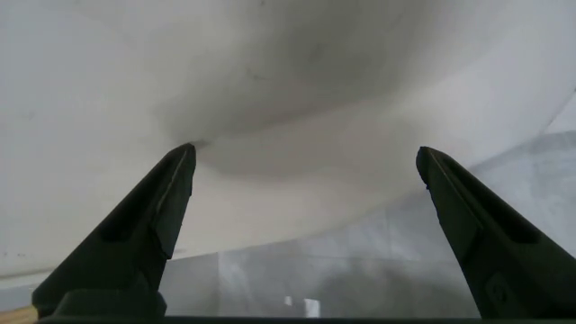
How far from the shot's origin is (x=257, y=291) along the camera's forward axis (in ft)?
2.950

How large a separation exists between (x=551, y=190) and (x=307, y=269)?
56.5cm

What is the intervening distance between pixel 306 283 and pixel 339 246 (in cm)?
15.3

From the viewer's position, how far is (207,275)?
904mm

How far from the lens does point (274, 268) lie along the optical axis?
0.876 metres

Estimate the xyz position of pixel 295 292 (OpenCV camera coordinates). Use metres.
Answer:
(0.025, 0.369, 0.832)

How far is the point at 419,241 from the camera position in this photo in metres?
0.655

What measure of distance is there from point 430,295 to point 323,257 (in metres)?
0.266

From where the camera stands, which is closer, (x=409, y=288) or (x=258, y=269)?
(x=409, y=288)

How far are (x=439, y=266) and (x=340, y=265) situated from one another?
234 mm

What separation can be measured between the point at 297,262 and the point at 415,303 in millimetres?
317

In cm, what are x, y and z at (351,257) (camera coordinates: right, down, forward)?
(16.3, 24.1, 74.5)

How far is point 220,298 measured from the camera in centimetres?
93.2

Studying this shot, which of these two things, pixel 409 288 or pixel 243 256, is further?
pixel 243 256

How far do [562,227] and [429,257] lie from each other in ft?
0.761

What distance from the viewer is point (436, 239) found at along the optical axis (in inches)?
25.05

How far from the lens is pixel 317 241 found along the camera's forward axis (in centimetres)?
80.1

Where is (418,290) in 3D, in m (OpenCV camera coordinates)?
(0.288, 0.279, 0.642)

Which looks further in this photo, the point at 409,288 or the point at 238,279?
the point at 238,279

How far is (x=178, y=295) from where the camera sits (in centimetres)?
82.2

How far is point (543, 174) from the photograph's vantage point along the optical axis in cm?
54.1
